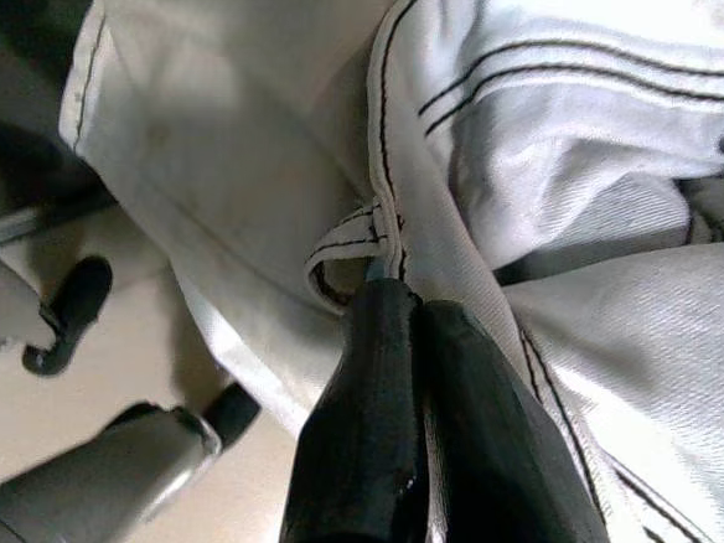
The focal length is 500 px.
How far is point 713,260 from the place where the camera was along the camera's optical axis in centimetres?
10.3

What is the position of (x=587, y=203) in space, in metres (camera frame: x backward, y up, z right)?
(-0.114, 0.016, 0.052)

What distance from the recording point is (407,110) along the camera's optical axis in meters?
0.12

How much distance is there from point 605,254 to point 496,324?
1.42 inches

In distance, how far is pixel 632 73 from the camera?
0.374ft

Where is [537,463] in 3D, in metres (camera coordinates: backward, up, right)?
(-0.058, -0.022, 0.021)

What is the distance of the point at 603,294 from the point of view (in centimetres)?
10.5

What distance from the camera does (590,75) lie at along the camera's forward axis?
0.369 feet

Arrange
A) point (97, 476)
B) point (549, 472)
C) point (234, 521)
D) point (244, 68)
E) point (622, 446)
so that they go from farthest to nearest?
1. point (234, 521)
2. point (97, 476)
3. point (244, 68)
4. point (622, 446)
5. point (549, 472)

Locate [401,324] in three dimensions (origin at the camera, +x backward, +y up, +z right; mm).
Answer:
(-79, -8, 6)

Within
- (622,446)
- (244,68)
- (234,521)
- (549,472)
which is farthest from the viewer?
(234,521)

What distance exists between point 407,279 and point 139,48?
0.12 metres

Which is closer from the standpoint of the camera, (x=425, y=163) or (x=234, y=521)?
(x=425, y=163)

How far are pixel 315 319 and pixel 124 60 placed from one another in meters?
0.11

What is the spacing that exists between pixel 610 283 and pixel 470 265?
31 millimetres

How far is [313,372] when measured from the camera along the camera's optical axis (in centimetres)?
15.4

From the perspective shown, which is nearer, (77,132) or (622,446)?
(622,446)

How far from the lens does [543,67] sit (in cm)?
11.1

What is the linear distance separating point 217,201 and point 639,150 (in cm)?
11.7

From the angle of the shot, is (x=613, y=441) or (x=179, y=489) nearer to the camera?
(x=613, y=441)

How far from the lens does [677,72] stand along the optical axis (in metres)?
0.11

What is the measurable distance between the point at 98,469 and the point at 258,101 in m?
0.28

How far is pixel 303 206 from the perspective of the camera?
5.55 inches
